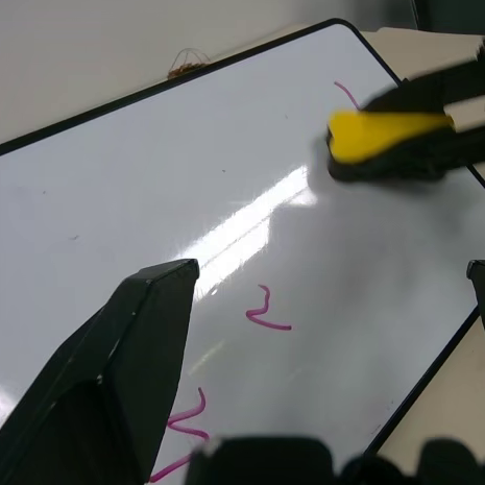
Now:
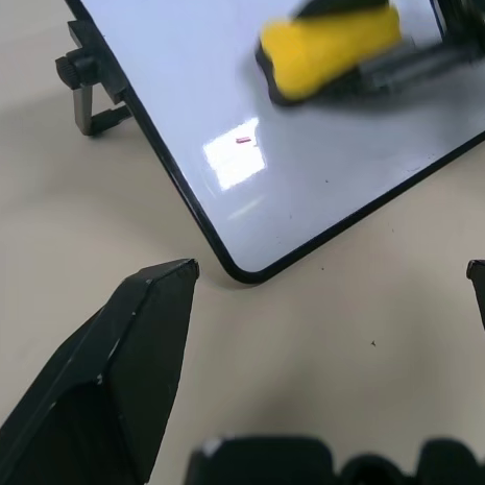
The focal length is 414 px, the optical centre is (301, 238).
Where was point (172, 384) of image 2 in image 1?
on the gripper
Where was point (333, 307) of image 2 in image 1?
out of view
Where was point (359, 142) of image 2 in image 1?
[303, 417]
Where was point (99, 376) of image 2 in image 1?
on the gripper
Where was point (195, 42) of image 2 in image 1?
hidden
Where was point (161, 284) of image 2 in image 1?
on the gripper
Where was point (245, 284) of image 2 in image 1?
out of view
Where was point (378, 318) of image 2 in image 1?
out of view
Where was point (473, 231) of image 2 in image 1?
out of view
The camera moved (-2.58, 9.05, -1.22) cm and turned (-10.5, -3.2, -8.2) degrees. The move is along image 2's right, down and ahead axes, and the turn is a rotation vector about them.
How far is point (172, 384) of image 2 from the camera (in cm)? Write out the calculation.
In image 1: it moves with the camera, so can't triangulate
Depth ~ 8.3 cm
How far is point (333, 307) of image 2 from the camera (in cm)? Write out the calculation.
In image 1: out of view, so can't triangulate
Depth ~ 17.0 cm
